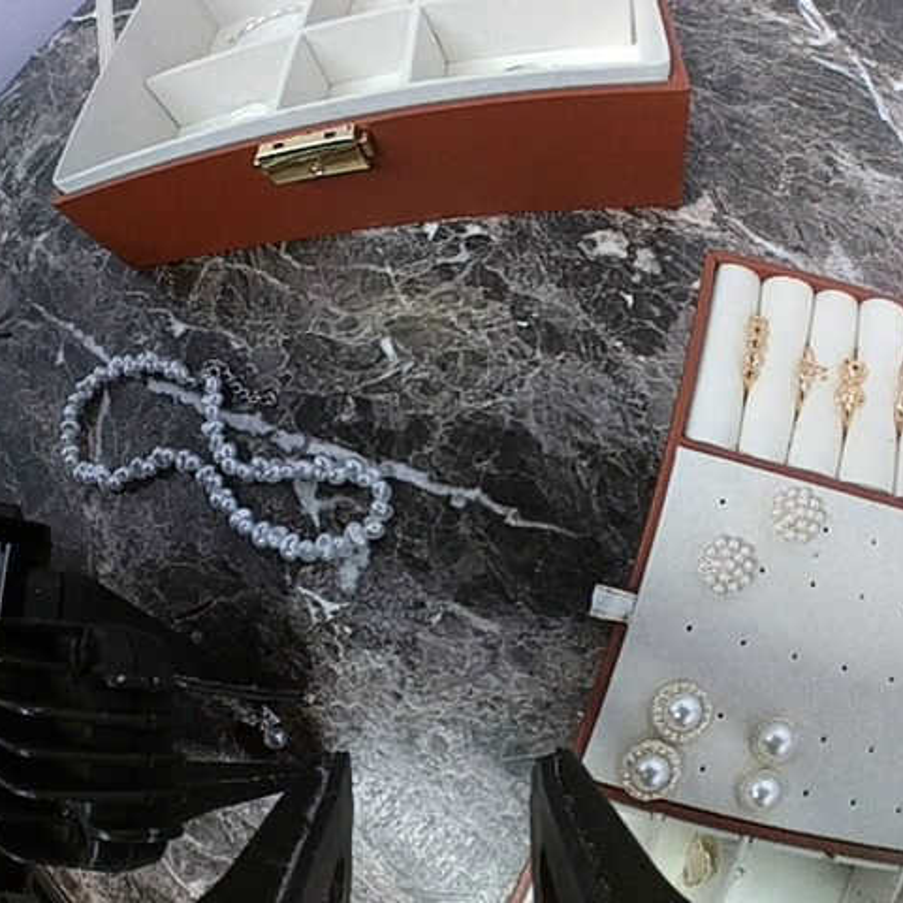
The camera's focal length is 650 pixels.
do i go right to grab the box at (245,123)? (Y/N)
N
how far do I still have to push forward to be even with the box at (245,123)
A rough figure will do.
14cm
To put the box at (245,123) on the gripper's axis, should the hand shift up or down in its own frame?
up
